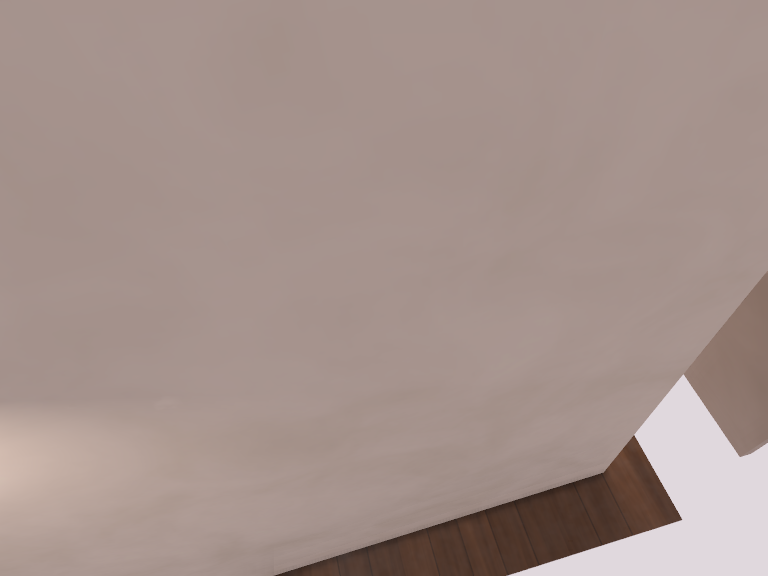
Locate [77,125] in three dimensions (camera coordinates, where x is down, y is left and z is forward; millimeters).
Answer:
(-132, 249, 408)

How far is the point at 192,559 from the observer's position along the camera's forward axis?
1560mm

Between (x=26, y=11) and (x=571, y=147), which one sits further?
(x=571, y=147)

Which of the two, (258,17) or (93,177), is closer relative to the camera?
(258,17)

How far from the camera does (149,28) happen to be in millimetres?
366

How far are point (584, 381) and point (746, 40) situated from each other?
83.3 cm

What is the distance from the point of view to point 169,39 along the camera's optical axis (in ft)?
1.230

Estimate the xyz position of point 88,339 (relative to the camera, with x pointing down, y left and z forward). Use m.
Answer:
(0.063, 0.364, 0.619)

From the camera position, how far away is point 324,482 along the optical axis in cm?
129.2

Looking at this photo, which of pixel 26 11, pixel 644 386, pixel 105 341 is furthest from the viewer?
pixel 644 386

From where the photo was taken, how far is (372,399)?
96.8cm

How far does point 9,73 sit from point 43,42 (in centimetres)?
3.8

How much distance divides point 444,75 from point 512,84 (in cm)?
7.3

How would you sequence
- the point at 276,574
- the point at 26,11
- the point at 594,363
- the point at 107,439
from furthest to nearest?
the point at 276,574
the point at 594,363
the point at 107,439
the point at 26,11

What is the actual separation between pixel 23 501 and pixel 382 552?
150.1cm

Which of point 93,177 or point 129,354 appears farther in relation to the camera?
point 129,354

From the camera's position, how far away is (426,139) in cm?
50.9

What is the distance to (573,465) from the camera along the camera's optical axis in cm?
188.2

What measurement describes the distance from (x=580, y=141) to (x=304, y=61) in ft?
1.066

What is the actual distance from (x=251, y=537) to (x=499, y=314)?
1.166 meters

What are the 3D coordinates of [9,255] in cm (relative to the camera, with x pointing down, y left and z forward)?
(-3.2, 36.6, 49.1)

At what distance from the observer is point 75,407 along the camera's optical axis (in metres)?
0.730

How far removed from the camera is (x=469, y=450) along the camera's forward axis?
1394 mm
